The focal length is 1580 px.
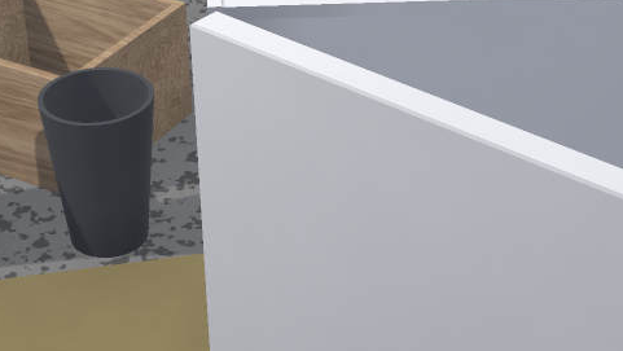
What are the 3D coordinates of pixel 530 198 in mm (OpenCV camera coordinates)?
(68, 7, 494)

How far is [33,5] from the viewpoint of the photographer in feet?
3.636

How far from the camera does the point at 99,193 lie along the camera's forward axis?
2.999 ft

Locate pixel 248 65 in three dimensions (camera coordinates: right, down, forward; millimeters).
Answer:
(-22, -39, 556)

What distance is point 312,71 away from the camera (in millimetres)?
537

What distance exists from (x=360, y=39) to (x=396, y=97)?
0.315m

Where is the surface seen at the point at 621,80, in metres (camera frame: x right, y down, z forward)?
(0.166, -0.051, 0.850)

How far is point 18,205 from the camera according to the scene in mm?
994

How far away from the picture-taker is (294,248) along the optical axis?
0.583m

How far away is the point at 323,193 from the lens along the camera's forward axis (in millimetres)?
559

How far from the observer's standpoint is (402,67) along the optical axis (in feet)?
2.762

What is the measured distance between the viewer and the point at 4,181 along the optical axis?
40.04 inches

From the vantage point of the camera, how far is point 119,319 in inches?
35.21
